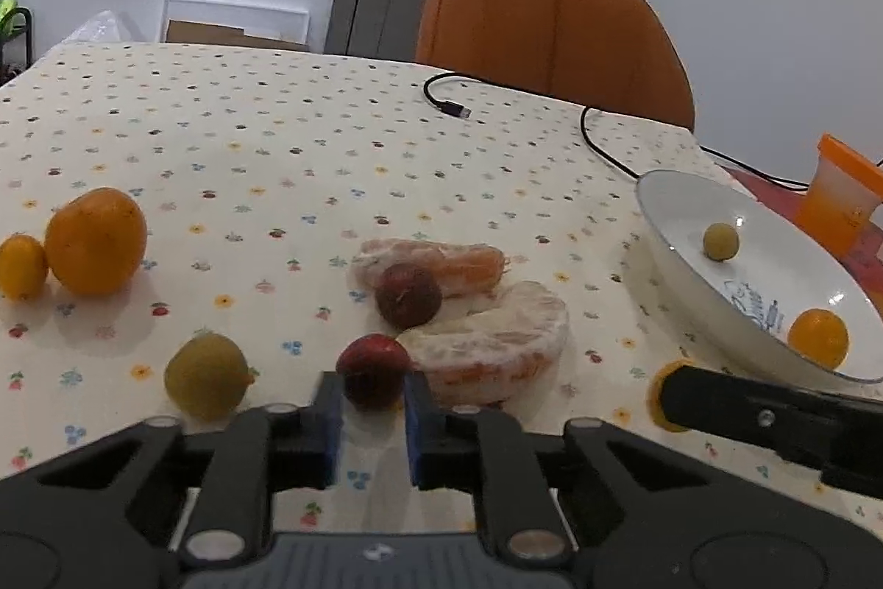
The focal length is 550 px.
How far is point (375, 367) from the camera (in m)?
0.17
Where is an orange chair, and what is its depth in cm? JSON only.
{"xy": [552, 35], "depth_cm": 68.0}
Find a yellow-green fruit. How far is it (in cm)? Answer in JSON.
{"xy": [204, 377], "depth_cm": 15.4}
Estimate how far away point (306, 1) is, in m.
1.55
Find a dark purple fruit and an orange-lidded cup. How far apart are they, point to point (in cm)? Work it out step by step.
Dark purple fruit: at (408, 295), depth ≈ 21.0 cm
Orange-lidded cup: at (847, 191), depth ≈ 38.8 cm
Offset across the image ≈ 45.4 cm
Depth offset = 38.8 - 21.0 = 17.8 cm
Distance = √(offset across the image² + depth offset²) = √(45.4² + 17.8²) = 48.8 cm
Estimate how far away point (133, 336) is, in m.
0.18
